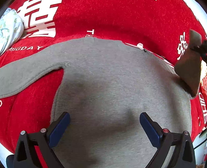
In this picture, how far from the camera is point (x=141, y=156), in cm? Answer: It's 9.2 cm away.
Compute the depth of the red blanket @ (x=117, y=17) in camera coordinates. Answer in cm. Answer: I'd estimate 26.1 cm.
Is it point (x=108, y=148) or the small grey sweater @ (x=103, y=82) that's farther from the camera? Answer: The small grey sweater @ (x=103, y=82), by depth.
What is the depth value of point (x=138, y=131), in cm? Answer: Roughly 11.6 cm from the viewpoint.
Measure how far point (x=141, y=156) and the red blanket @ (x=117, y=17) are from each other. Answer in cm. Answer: 43.1 cm
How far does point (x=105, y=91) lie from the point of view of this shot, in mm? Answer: Estimated at 146 mm.
